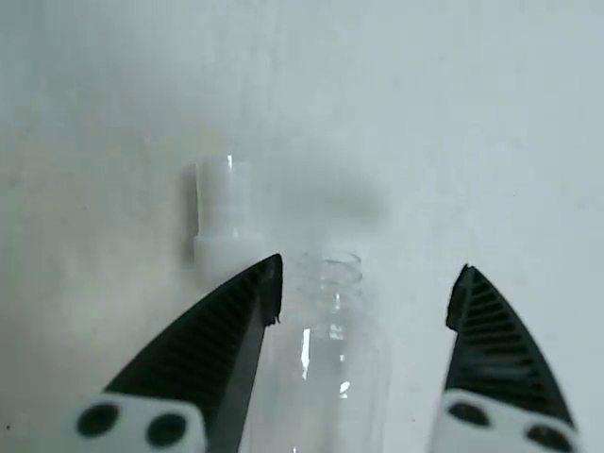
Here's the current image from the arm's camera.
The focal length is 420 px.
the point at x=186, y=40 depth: 15 cm
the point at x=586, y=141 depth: 17 cm
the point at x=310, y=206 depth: 16 cm
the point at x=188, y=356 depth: 10 cm
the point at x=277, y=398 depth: 17 cm
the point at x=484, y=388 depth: 8 cm
